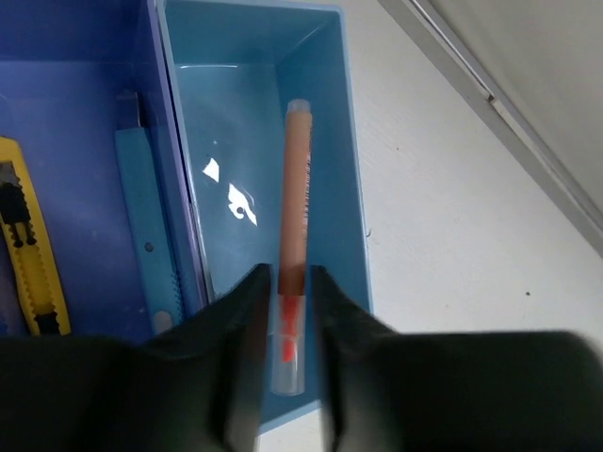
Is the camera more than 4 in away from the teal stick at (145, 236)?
Yes.

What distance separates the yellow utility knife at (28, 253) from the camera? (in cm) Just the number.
15.8

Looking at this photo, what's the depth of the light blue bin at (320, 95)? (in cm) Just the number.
17.4

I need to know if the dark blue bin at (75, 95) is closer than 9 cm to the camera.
No.

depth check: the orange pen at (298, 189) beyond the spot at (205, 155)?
No.

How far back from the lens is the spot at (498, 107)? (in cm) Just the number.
31.8

